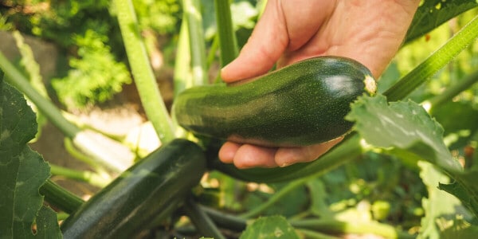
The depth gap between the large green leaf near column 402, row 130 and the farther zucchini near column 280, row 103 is 9.1cm.
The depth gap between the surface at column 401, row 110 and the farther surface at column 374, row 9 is 14.6cm.
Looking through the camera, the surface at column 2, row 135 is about 55.6cm away.
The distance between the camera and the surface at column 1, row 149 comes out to 55.5cm.
